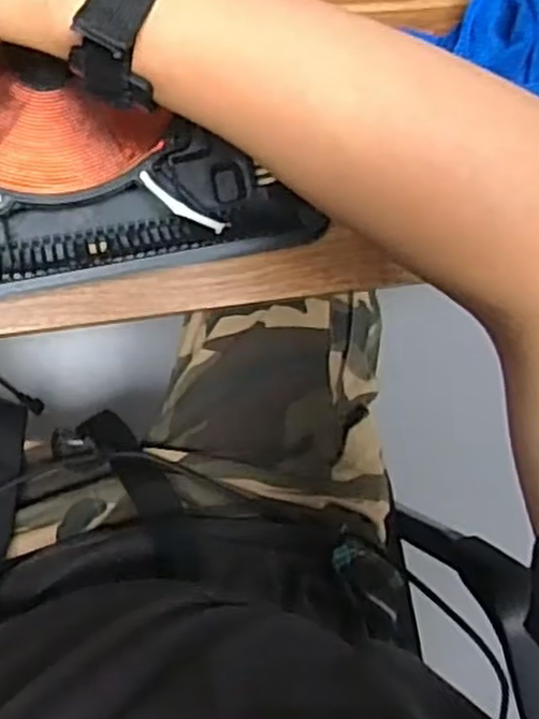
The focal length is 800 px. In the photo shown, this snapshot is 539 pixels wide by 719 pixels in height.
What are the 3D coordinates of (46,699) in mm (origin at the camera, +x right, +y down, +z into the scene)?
(-97, 145, 343)

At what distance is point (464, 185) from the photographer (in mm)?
265

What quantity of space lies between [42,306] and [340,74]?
248 millimetres

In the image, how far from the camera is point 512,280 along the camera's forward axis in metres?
0.270

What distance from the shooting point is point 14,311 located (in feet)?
1.465

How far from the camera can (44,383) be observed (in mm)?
1197

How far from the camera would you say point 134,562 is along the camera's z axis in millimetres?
558

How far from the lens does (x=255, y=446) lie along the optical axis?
2.106 feet

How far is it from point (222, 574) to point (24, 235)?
10.76 inches

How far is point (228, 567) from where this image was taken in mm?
568

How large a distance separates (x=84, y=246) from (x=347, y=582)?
326mm

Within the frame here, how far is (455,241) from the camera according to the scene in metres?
0.273

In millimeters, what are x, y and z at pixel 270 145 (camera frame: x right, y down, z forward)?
(-1, -78, 286)

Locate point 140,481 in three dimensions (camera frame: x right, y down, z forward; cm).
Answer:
(-9.8, 8.8, 58.6)

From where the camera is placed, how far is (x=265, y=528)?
1.984 ft
